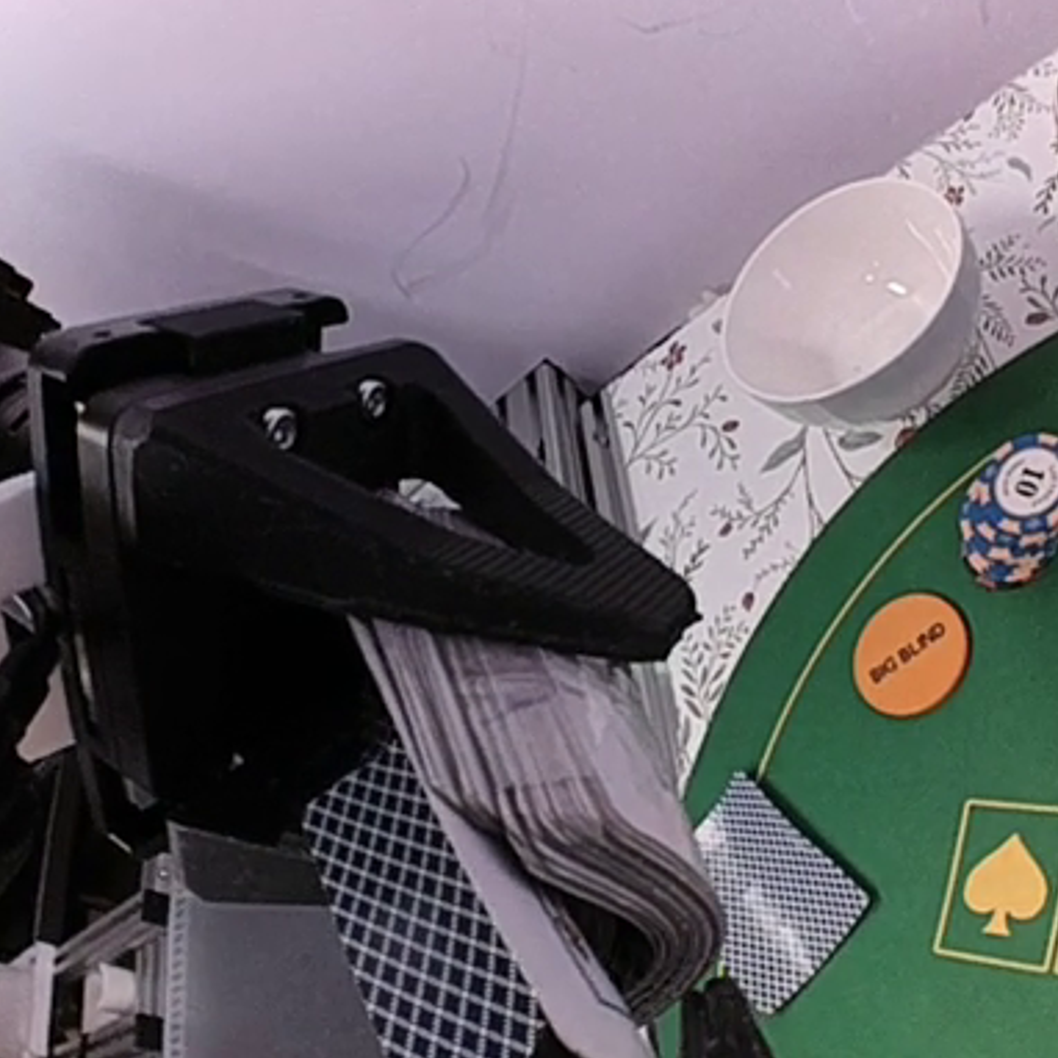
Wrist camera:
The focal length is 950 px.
Held up at the same distance, which would hide a smaller area of the wall behind it, the white ceramic bowl at [848, 322] or the orange disc?
A: the orange disc
B: the white ceramic bowl
A
If the image is split into two equal columns numbered 0 and 1 from the right, which holds the orange disc, column 0 or column 1?
A: column 1
B: column 0
B
Would the claim that the white ceramic bowl at [848, 322] is larger than the orange disc be incorrect for the real objects?
A: no
B: yes
A
Should a planner that only sees the right half of the picture be able to grasp the orange disc?
A: no
B: yes
B
